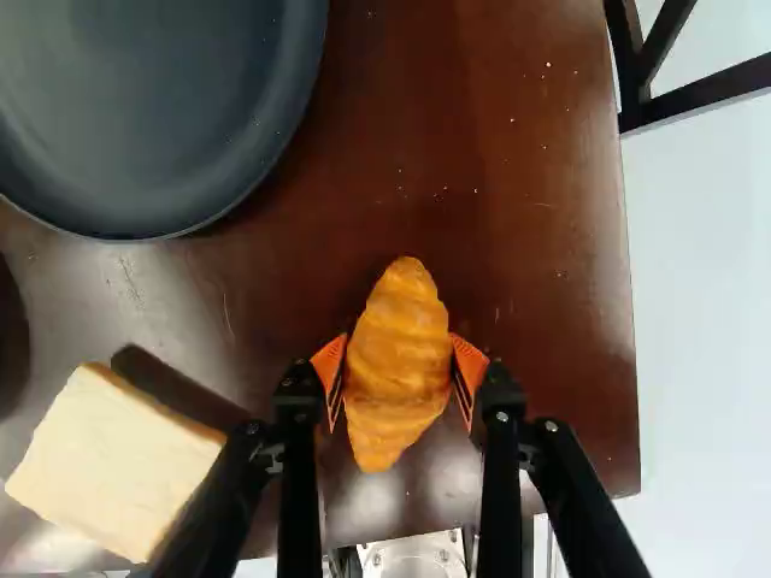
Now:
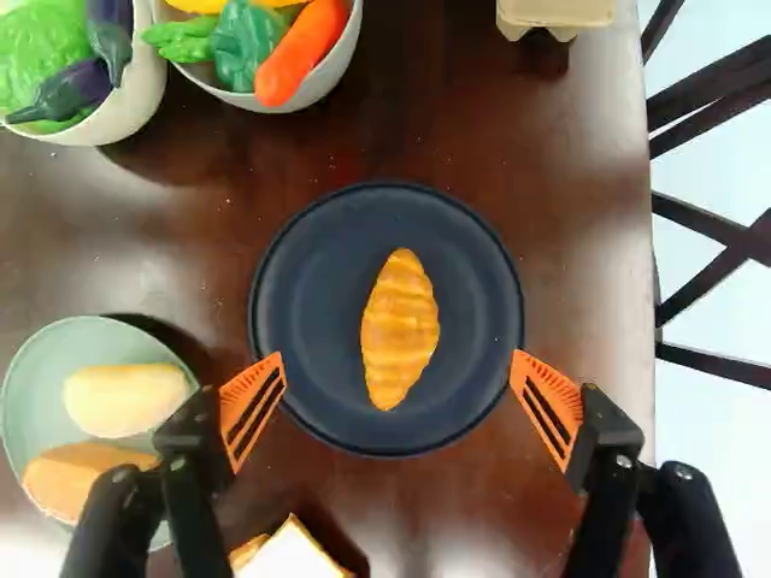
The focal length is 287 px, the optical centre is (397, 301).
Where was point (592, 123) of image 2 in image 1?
out of view
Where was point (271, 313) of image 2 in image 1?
out of view
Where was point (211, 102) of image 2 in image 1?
out of view
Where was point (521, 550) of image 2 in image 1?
hidden
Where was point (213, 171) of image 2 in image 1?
out of view
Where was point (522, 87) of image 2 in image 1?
out of view
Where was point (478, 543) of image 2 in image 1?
hidden
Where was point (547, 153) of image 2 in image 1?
out of view
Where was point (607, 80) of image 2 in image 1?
out of view
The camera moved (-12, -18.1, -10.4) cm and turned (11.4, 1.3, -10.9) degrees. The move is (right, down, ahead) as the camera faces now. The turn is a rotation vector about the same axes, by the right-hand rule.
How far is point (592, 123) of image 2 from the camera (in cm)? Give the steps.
Same point in image 1: out of view, so can't triangulate
Estimated depth ≈ 25.7 cm
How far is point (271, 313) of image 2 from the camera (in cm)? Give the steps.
Same point in image 1: out of view, so can't triangulate
Estimated depth ≈ 27.5 cm
